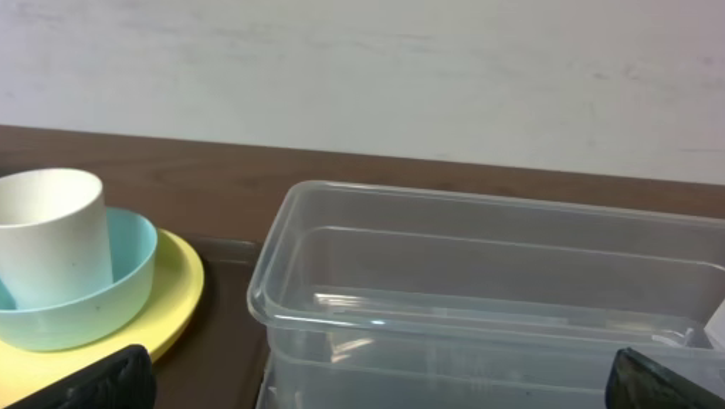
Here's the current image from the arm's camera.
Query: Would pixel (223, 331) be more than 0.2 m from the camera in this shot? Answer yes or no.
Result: Yes
